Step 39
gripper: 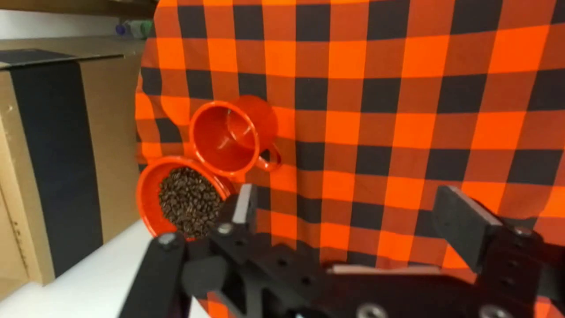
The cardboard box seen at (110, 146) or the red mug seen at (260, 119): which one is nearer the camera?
The red mug.
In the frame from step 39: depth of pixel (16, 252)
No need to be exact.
Approximately 53 centimeters.
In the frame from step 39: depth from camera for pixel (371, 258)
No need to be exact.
Approximately 45 centimeters.
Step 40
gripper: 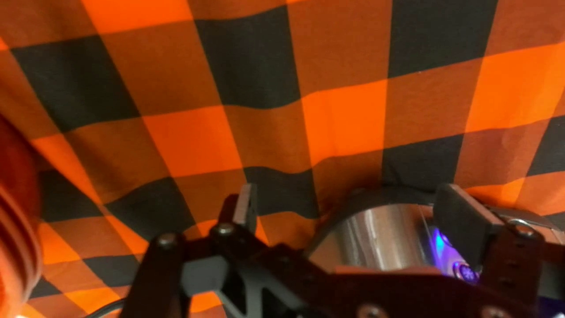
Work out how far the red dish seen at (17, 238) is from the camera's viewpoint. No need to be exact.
Approximately 12 centimeters.
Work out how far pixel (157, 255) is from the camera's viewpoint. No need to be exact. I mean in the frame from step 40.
Approximately 10 centimeters.
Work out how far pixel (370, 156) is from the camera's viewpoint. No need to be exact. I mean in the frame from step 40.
Approximately 17 centimeters.
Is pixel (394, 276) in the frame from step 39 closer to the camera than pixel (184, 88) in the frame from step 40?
Yep.
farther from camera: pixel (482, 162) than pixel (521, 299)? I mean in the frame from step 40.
Yep.
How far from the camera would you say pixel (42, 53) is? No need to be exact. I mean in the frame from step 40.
Approximately 14 centimeters.
